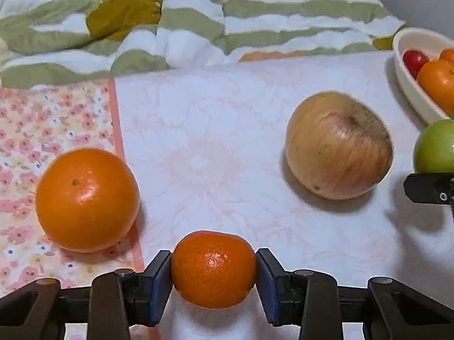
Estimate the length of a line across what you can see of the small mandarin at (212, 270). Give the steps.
True size ~ 3.1 cm
Edges: (208, 308), (218, 232)
Size in pixels = sqrt((218 - 208)**2 + (308 - 232)**2) = 77 px
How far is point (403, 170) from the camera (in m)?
0.27
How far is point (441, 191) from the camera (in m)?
0.17
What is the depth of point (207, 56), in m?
0.57
